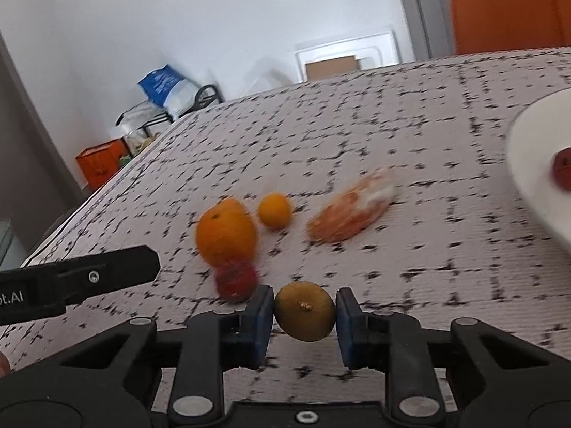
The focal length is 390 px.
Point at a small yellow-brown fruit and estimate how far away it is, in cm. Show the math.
Position in the image: (305, 310)
Opposite edges: (305, 281), (305, 341)
Apparent size = 341 - 281 = 60 px
Physical size ≈ 2.0 cm
Depth = focal length × physical size / apparent size = 390 × 2.0 / 60 = 13.0 cm
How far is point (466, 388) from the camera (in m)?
0.070
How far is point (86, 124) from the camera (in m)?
2.273
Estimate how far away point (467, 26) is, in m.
0.557
